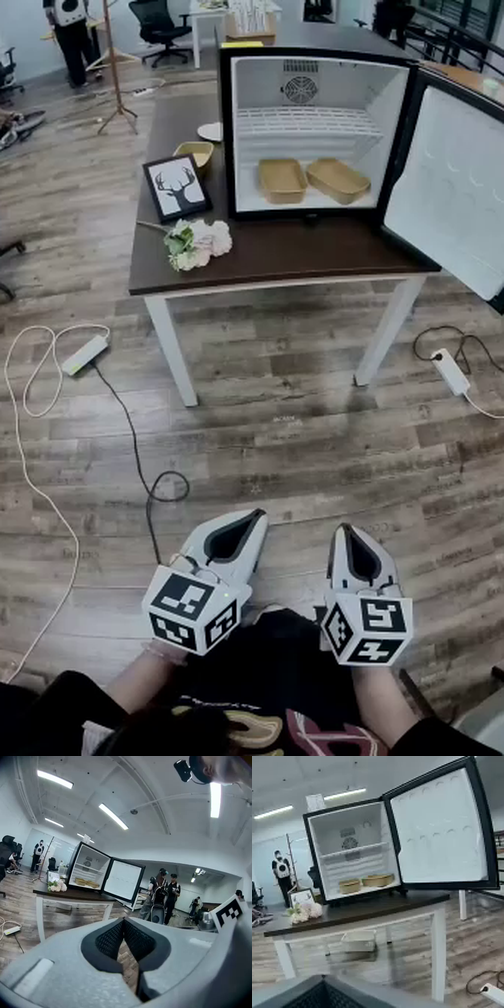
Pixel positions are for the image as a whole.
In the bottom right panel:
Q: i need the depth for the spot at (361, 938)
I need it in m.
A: Roughly 1.890 m
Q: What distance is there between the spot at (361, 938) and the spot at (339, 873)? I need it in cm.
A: Roughly 106.2 cm
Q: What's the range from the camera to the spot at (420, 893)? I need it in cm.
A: Roughly 87.6 cm
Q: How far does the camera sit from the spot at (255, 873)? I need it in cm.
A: Roughly 500.9 cm
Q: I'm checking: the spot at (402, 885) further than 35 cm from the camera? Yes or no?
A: Yes
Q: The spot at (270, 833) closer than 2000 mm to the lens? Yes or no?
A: No
